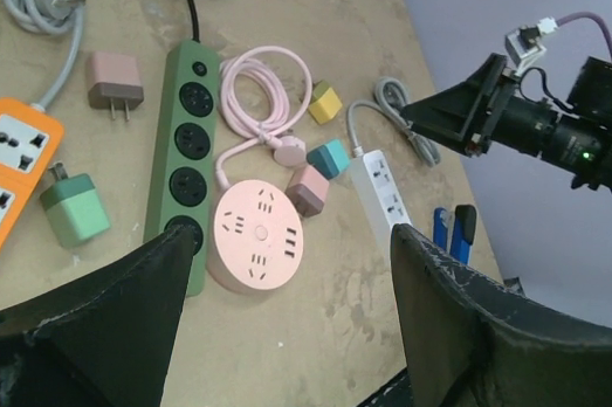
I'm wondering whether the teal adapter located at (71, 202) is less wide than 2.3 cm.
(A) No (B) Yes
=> (A)
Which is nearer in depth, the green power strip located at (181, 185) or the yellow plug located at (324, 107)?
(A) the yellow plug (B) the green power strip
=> (B)
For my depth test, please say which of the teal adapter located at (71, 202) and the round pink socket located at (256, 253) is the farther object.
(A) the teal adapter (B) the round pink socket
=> (B)
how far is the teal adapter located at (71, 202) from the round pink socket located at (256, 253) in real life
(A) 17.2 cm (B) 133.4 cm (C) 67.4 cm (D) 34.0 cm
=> (A)
